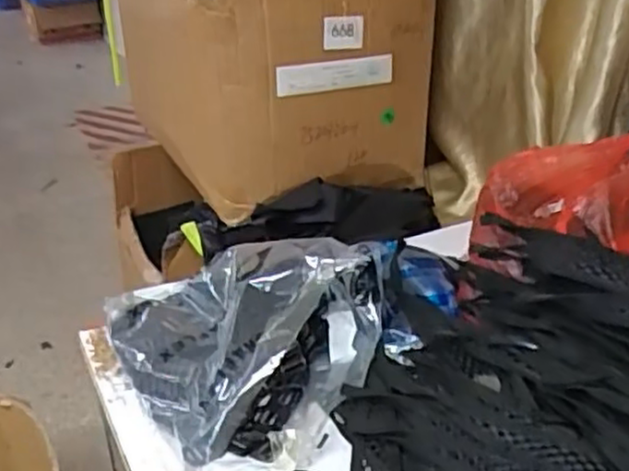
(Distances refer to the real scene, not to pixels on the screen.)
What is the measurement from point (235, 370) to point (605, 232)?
380mm

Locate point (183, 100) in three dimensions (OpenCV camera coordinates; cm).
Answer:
(-23.6, -24.1, 126.9)

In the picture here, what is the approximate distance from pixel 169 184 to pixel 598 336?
112.9 cm

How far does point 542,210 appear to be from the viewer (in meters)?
0.722

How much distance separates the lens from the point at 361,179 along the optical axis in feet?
4.173

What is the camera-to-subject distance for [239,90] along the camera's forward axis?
1086mm

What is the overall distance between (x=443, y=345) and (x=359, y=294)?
93 mm

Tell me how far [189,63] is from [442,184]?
1.759 ft

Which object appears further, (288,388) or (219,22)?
(219,22)

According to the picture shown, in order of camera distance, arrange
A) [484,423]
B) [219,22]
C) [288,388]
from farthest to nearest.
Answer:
[219,22], [288,388], [484,423]

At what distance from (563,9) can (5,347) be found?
1.546 metres

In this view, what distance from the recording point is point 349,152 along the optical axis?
1.210 meters

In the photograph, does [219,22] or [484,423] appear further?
[219,22]

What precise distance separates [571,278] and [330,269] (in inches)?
8.36

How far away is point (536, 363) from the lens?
588 millimetres

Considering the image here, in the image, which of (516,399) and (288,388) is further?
(288,388)

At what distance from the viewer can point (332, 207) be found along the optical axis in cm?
111.2

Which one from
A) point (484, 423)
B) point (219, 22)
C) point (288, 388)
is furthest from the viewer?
point (219, 22)

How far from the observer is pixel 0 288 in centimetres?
206.1

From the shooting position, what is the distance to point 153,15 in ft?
4.166

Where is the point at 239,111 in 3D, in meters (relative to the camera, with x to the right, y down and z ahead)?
(-0.119, -0.196, 1.120)

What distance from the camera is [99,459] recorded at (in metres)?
1.573

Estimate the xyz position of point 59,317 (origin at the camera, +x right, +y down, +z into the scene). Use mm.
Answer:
(-694, 223, 1921)
